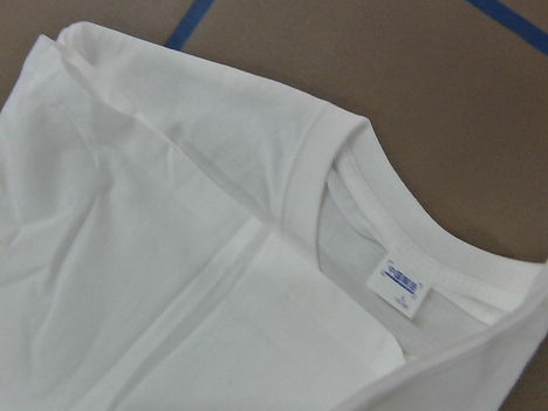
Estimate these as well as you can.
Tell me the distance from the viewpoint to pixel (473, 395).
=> 21.9 cm
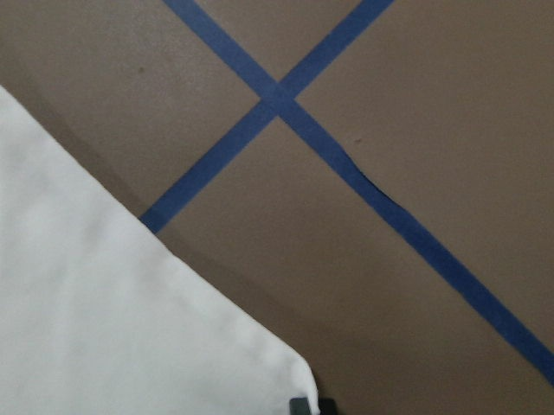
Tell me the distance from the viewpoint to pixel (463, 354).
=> 16.4 cm
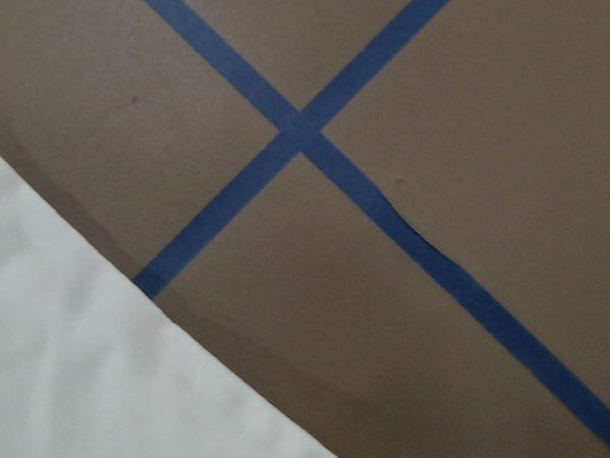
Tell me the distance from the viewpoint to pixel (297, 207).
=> 18.8 cm
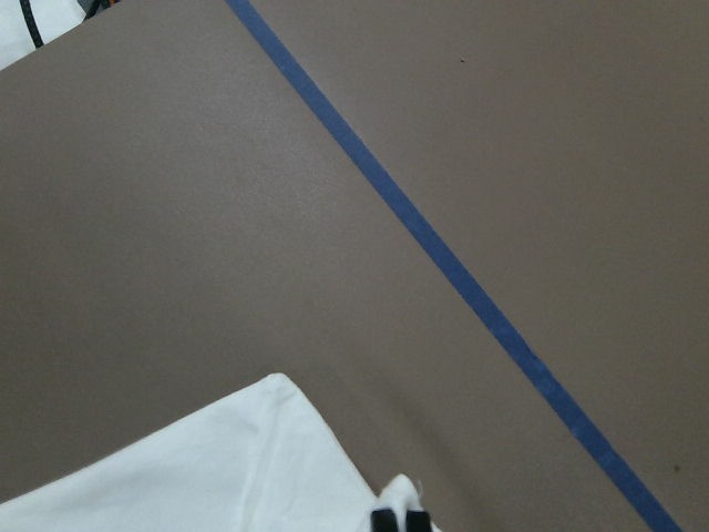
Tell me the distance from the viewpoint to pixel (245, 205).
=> 24.5 cm
